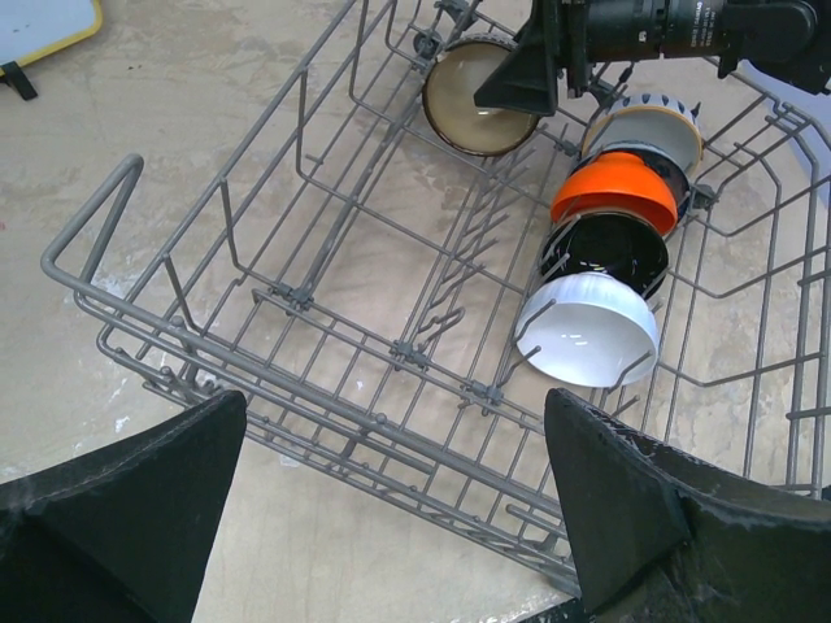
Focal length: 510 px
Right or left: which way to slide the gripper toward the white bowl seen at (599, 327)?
right
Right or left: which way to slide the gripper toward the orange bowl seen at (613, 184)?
right
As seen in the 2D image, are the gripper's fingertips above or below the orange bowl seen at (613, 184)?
below
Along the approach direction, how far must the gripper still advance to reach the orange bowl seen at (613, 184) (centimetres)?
29.0 centimetres
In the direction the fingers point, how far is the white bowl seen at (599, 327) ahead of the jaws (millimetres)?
197 millimetres
